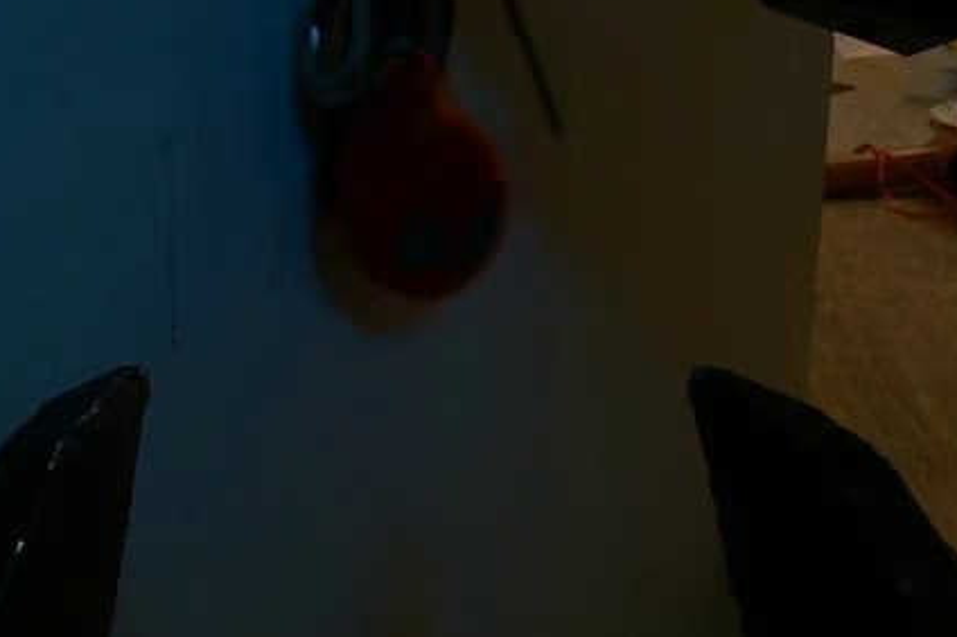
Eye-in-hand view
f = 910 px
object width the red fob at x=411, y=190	38 mm
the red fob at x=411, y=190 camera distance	190 mm
